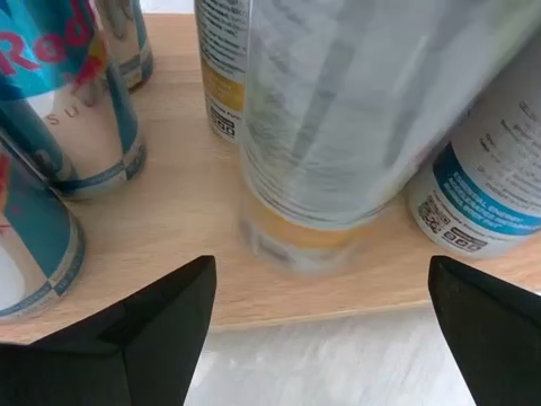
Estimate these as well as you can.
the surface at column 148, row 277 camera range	15.4 centimetres
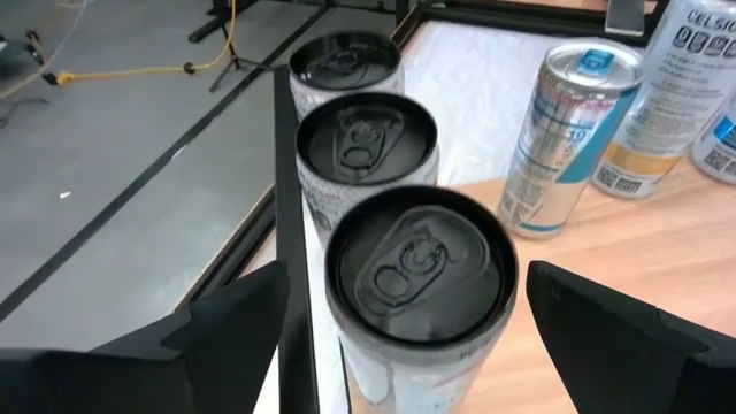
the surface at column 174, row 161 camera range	181.5 centimetres
